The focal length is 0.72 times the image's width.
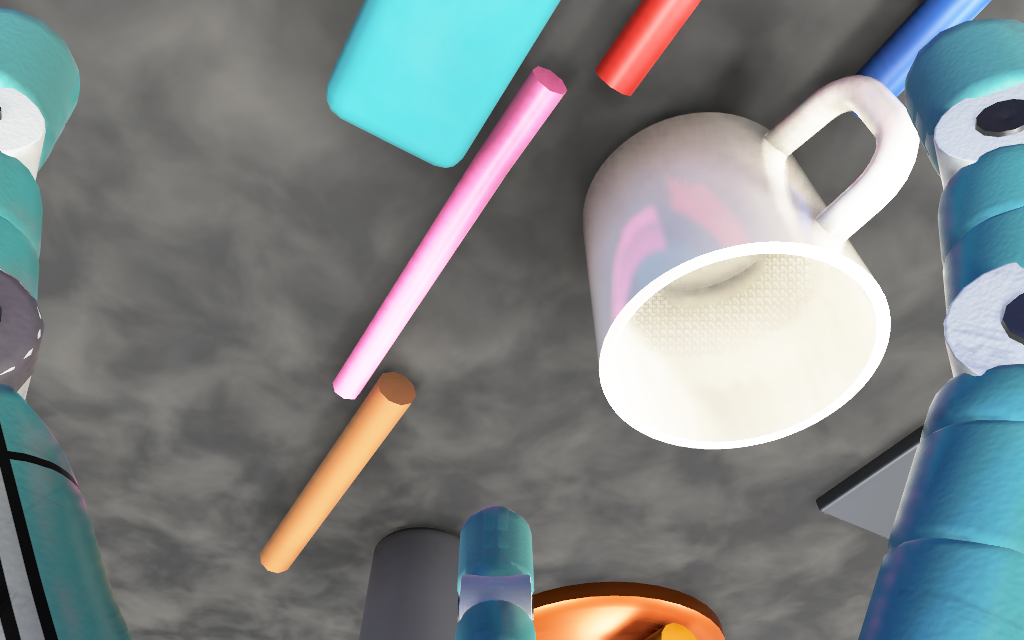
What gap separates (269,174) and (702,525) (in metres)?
0.321

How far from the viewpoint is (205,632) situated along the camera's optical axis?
20.93 inches

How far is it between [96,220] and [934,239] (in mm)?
346

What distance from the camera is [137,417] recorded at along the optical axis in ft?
1.250

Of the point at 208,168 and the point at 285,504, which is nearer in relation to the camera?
the point at 208,168

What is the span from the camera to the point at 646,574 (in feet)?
1.605

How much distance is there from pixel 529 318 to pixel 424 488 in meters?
0.140

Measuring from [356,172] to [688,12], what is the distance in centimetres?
13.4

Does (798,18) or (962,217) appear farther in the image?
(798,18)

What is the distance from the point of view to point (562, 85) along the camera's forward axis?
25.8 centimetres

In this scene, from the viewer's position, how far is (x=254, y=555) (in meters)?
0.467

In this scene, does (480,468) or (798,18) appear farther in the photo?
(480,468)

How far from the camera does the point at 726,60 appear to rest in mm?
263

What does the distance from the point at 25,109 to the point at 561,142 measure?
219mm

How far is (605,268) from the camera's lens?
246mm

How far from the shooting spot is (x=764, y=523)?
453 millimetres

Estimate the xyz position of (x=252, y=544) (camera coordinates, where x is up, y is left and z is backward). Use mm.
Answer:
(-138, 159, -459)

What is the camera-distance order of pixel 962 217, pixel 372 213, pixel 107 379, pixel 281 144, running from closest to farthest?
pixel 962 217 → pixel 281 144 → pixel 372 213 → pixel 107 379

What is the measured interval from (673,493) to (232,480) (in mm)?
249

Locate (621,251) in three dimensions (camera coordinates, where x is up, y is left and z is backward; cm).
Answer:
(2.2, -3.5, -23.9)

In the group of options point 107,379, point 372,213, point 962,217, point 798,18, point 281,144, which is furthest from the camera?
point 107,379

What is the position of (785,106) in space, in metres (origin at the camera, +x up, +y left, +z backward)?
(0.078, -0.100, -0.275)

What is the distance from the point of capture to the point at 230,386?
367 millimetres
